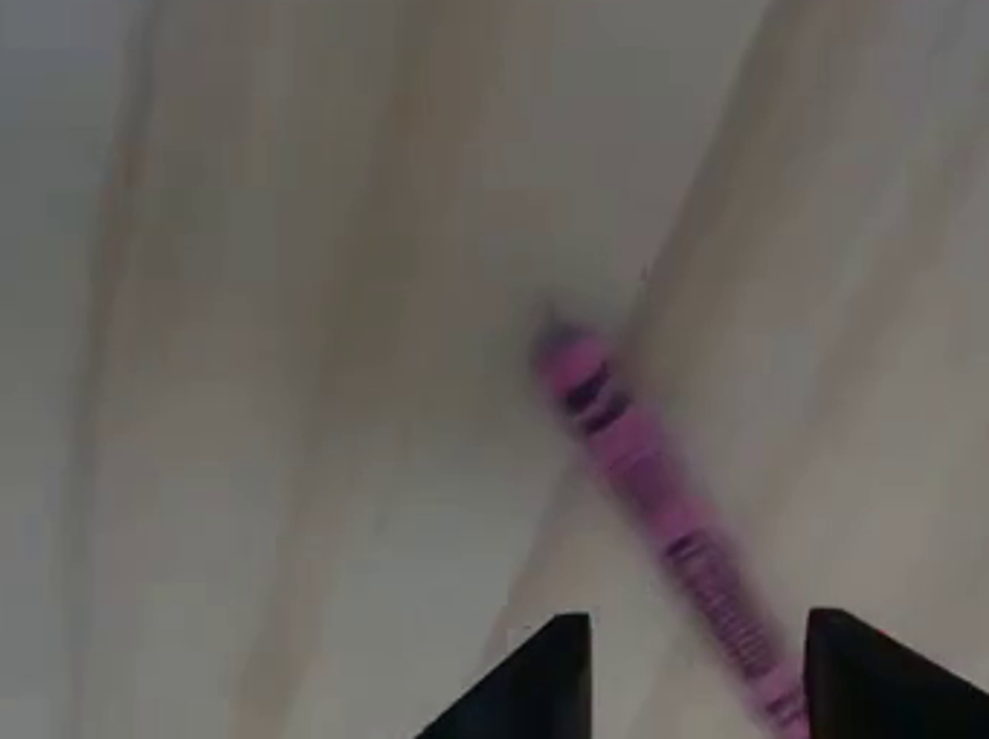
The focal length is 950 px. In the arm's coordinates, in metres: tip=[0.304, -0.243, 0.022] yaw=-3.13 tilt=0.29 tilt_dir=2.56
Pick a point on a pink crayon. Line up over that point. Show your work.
Pink crayon: at (616, 424)
Where the gripper would land: (639, 522)
Error right in the image ≈ -0.004 m
Error up in the image ≈ 0.016 m
Image right, in the arm's axes = (cos(yaw), sin(yaw)) = (cos(-3.13), sin(-3.13)) = (-1.000, -0.012)
Image up, in the arm's axes = (-sin(yaw), cos(yaw)) = (0.012, -1.000)
Move = error right * image right + error up * image up = -0.004 * (-1.000, -0.012) + 0.016 * (0.012, -1.000) = (0.004, -0.016) m
New position = tip + move = (0.304, -0.243) + (0.004, -0.016) = (0.308, -0.259) m
Length of the move = sqrt(0.004^2 + (-0.016)^2) = 0.016 m
Lined up to begin with (within 0.02 m)? 0.016 < 0.02, so yes
